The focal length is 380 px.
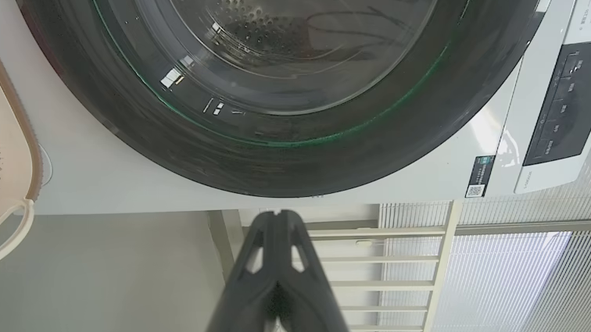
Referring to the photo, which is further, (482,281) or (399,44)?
(482,281)

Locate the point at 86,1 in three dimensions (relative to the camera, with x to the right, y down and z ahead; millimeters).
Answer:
(-191, -151, 332)

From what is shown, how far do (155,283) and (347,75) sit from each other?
3.015ft

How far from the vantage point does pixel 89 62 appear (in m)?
0.359

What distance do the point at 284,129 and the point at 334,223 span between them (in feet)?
4.731

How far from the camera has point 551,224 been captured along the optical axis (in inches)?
62.94

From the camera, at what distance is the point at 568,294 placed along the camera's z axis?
1.852 metres

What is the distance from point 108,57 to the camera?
0.360 m

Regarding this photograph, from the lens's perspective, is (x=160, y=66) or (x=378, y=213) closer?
(x=160, y=66)

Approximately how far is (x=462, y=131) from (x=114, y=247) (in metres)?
0.789

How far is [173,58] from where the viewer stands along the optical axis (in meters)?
0.414

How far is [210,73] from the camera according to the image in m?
0.431

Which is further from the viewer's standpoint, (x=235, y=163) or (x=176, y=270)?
(x=176, y=270)

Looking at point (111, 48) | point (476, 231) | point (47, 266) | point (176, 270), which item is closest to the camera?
point (111, 48)

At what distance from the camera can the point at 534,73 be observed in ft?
1.361

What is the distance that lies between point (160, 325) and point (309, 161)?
927 millimetres

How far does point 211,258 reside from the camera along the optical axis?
1.657 meters

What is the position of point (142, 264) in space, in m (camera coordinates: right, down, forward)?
(-0.414, 0.270, 1.019)

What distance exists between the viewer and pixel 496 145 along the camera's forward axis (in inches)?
18.42

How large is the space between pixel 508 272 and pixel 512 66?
1.754 m

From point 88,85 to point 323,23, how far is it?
0.254 meters

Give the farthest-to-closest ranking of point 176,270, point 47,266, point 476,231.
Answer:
1. point 476,231
2. point 176,270
3. point 47,266

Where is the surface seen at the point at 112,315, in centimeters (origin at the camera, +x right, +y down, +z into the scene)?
(-42.0, 34.8, 85.9)
